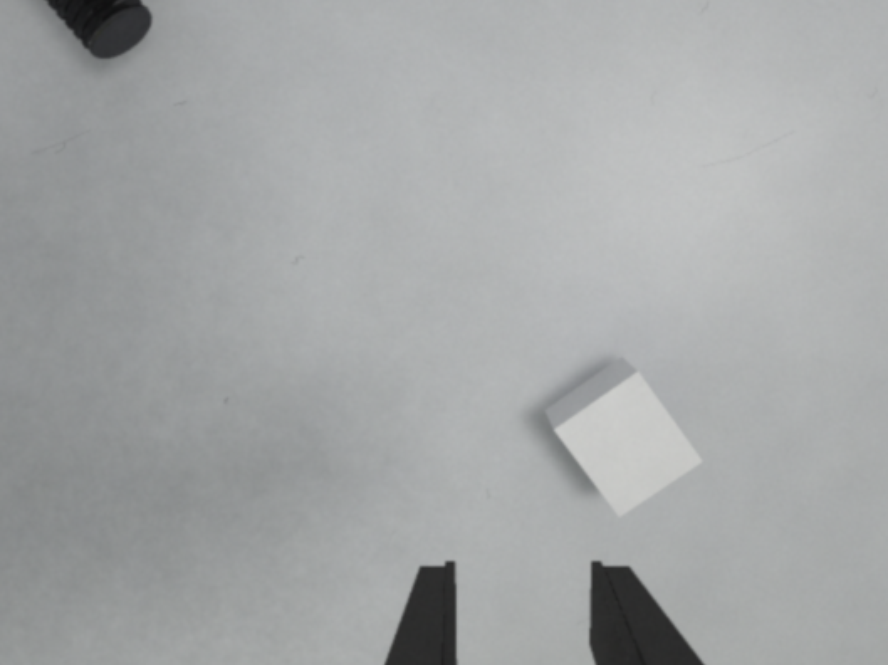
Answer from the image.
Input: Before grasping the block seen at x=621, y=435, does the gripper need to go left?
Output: No
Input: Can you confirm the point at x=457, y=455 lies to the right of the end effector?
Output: No
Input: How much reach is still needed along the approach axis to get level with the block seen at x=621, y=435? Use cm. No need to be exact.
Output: Depth-wise, along the approach, the block seen at x=621, y=435 lies in front of the fingers by 9 centimetres.
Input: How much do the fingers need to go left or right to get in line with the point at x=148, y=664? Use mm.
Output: The off-center distance of the point at x=148, y=664 from the gripper centerline is 116 millimetres left.
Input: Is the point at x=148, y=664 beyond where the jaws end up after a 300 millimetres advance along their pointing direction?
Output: No
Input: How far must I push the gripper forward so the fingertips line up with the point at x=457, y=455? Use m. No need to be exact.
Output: Measured along the approach axis, the fingertips are short of the point at x=457, y=455 by 0.11 metres.
